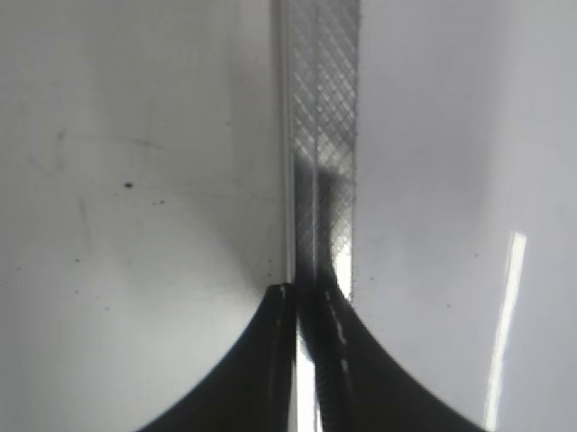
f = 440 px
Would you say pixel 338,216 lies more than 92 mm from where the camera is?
Yes
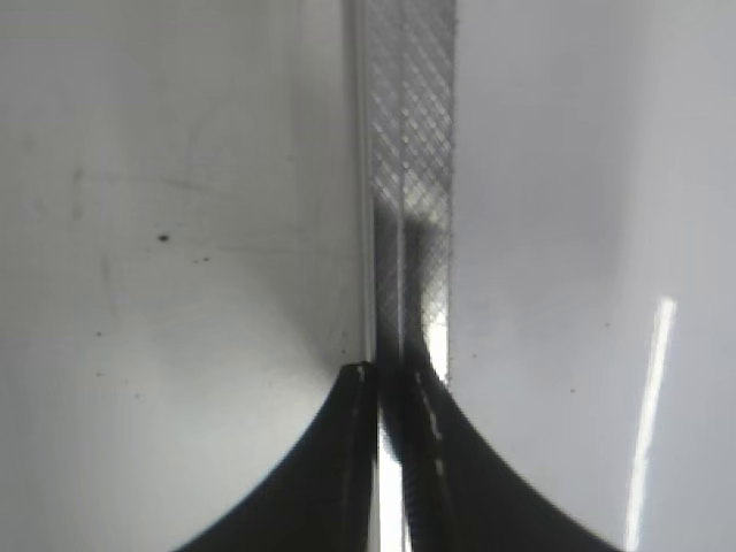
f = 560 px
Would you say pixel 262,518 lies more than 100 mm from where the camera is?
No
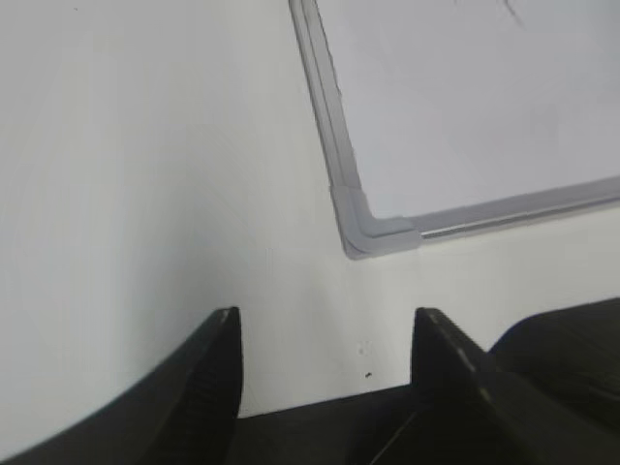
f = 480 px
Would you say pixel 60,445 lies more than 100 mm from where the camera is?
No
